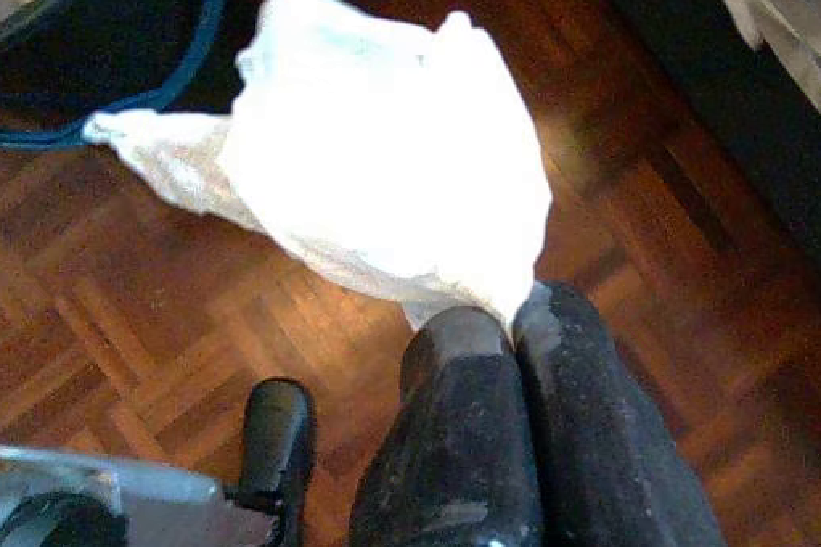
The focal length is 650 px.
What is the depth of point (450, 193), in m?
0.09
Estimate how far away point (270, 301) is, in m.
0.65
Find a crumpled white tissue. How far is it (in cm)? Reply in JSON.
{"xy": [370, 169], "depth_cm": 9.4}
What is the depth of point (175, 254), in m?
0.66
